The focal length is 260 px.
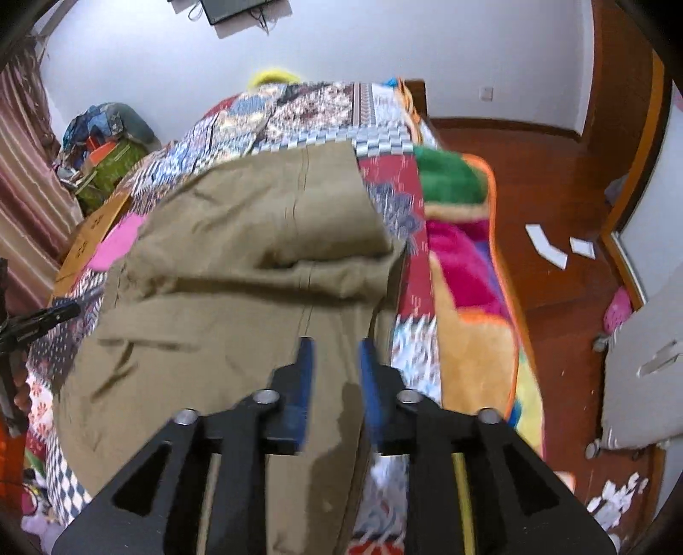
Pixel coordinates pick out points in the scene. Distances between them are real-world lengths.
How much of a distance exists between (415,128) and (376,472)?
0.477 meters

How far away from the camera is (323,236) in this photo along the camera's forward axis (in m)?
0.212

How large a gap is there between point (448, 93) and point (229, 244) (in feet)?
5.332

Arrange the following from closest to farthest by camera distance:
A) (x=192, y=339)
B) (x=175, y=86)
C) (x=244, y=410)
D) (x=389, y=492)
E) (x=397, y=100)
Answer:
(x=244, y=410), (x=389, y=492), (x=192, y=339), (x=397, y=100), (x=175, y=86)

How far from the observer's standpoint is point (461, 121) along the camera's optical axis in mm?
1295

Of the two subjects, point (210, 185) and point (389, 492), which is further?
point (210, 185)

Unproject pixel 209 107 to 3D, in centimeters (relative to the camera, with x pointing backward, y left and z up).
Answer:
(-122.2, 76.5, 107.3)

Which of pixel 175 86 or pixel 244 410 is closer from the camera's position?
pixel 244 410

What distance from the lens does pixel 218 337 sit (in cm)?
20.8

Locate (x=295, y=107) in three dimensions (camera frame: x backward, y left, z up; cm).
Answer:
(-46.4, 8.2, 36.9)

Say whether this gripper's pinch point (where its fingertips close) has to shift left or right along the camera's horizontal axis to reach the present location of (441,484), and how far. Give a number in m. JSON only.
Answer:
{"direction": "right", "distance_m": 0.023}

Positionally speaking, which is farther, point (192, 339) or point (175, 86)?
point (175, 86)

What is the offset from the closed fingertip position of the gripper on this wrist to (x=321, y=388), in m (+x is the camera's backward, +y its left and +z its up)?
(-0.043, 0.010, -0.036)

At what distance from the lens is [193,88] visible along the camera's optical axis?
1.086 m

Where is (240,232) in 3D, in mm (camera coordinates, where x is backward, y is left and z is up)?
(-241, 90, 49)

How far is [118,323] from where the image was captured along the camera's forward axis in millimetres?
217

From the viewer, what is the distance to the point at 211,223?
0.264 meters

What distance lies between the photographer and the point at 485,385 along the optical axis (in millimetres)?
189

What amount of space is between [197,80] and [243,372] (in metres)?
1.693

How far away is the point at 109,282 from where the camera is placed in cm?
27.9

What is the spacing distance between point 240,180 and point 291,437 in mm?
322

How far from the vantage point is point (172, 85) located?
1031mm

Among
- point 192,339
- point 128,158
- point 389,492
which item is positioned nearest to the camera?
point 389,492

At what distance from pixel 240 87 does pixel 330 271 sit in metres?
1.547

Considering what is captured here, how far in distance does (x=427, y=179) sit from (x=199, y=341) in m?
0.300

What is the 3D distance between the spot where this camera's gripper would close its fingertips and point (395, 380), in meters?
0.047

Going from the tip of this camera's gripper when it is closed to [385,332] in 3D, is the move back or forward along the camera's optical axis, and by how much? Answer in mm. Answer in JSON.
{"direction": "forward", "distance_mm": 69}
